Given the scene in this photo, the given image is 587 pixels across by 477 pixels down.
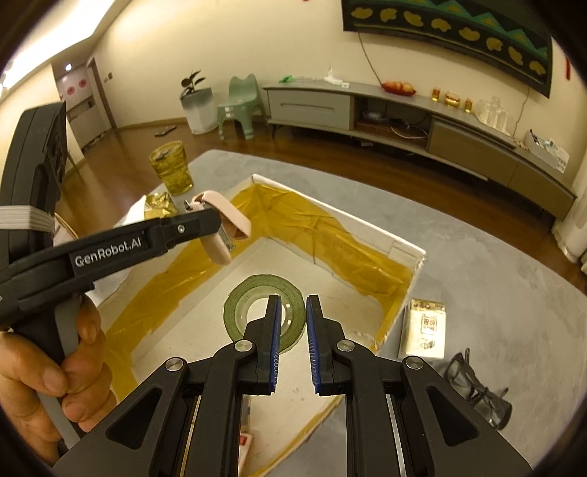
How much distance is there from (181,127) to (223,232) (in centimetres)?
292.1

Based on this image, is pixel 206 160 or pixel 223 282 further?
pixel 206 160

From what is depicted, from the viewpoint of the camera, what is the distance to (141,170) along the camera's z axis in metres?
1.739

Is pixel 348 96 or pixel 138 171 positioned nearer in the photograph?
pixel 348 96

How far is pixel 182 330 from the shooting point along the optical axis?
272mm

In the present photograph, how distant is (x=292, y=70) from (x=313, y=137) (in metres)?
0.599

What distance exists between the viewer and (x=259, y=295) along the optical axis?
134 mm

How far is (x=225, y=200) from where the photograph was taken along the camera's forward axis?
17.6 cm

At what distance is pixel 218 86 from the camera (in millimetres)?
1782

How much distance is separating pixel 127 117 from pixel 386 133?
444.0 cm

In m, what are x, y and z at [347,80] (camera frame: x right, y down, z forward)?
(0.407, -1.170, 1.280)

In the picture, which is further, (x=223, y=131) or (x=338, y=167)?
(x=223, y=131)

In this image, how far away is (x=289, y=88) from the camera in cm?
124.3

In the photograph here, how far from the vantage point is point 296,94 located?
1.251 metres

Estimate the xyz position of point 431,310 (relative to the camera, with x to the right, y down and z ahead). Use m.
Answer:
(0.175, 0.082, 0.232)

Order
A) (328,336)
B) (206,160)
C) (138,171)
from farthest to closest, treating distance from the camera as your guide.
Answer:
(138,171), (206,160), (328,336)

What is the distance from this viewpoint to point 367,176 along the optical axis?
1244mm

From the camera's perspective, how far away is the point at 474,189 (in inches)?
42.72

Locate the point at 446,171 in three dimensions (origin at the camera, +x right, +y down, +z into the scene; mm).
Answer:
(1058, -487, 1212)

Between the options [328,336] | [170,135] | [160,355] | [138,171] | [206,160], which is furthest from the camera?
[170,135]

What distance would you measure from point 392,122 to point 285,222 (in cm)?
135.7

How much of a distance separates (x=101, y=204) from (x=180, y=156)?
1.823 metres

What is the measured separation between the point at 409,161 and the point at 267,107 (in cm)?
127.4
